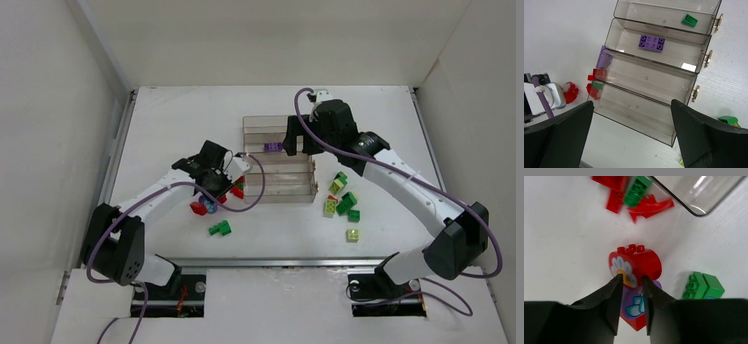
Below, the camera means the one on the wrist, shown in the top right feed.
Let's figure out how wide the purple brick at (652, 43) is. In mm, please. 36
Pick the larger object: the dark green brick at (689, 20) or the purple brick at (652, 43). purple brick
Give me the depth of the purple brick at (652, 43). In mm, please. 348
